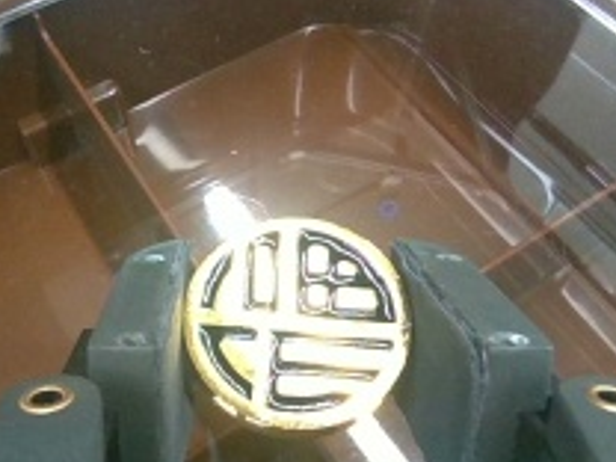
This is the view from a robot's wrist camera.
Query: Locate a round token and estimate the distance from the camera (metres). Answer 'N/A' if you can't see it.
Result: (x=294, y=330), 0.092 m
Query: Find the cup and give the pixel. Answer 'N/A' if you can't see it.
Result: N/A
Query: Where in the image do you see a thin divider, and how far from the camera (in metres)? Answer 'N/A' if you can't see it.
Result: (x=102, y=140), 0.169 m
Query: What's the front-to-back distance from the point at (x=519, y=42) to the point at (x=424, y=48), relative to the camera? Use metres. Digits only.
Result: 0.030
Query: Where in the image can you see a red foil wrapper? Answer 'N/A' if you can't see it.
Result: N/A
